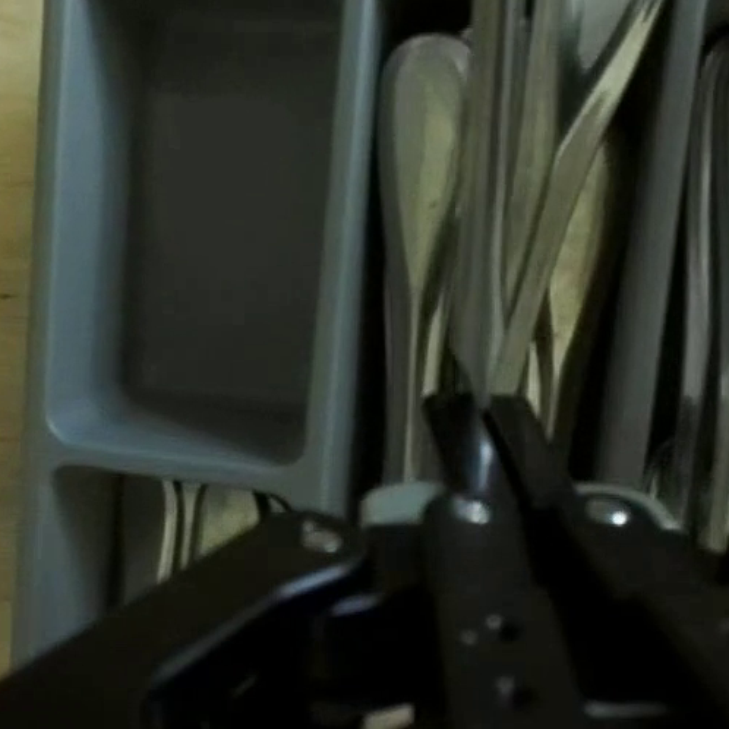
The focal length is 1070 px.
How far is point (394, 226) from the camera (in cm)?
23.2
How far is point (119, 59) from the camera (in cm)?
25.4
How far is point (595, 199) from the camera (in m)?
0.223
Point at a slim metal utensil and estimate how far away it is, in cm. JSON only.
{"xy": [426, 68], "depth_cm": 22.4}
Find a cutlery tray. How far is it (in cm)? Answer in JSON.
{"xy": [226, 21], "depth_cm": 25.9}
